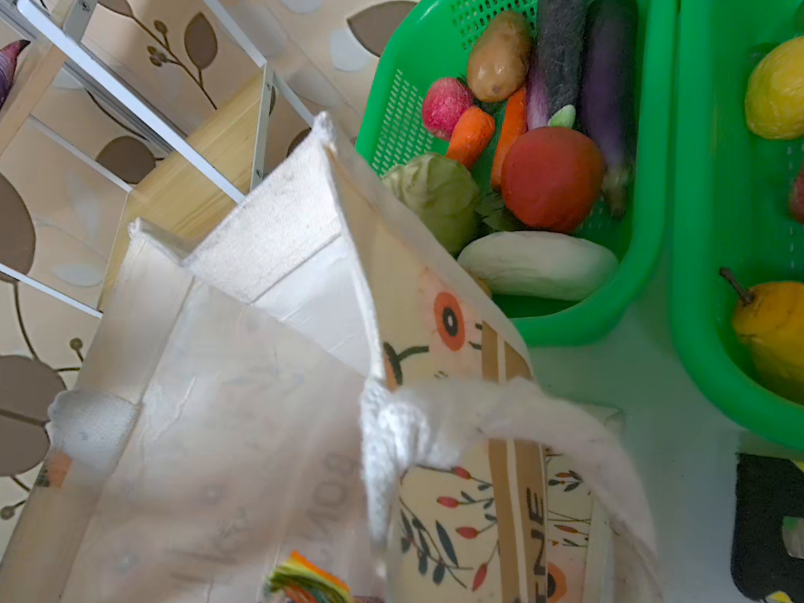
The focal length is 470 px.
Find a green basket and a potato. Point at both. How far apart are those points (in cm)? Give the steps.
Green basket: pixel (431, 43), depth ≈ 49.6 cm
Potato: pixel (501, 55), depth ≈ 42.6 cm
Difference across the image ≈ 7.5 cm
Depth difference = 49.6 - 42.6 = 7.0 cm
Total distance = √(difference across the image² + depth difference²) = √(7.5² + 7.0²) = 10.3 cm
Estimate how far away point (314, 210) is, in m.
0.151
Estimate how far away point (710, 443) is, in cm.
28.7
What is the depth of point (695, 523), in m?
0.279
